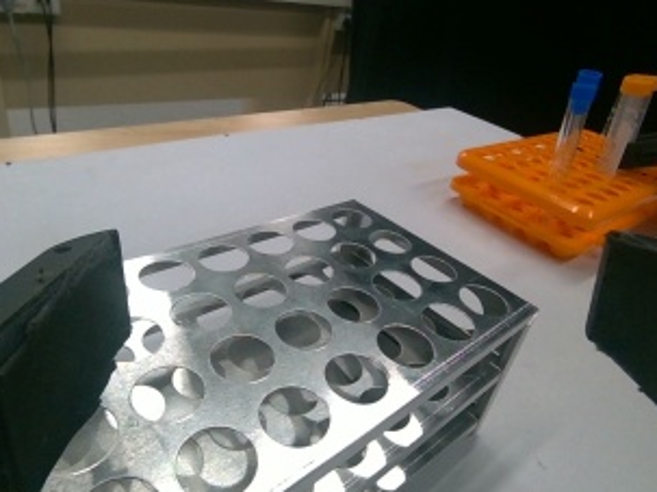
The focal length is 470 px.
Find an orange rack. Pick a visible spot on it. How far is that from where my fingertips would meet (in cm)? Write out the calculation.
Where the fingertips would meet: at (349, 246), depth ≈ 11.2 cm
Orange rack: at (558, 211), depth ≈ 34.6 cm
Ahead = object depth - fingertip depth = 34.6 - 11.2 = 23.4 cm
Right of the fingertips ≈ 17.5 cm
Down from the fingertips ≈ -2.2 cm
Distance = sqrt(ahead^2 + right^2 + down^2) = sqrt(23.4^2 + 17.5^2 + (-2.2)^2) = 29.3 cm
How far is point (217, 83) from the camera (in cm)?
174.5
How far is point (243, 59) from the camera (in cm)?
175.2
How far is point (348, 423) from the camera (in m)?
0.124
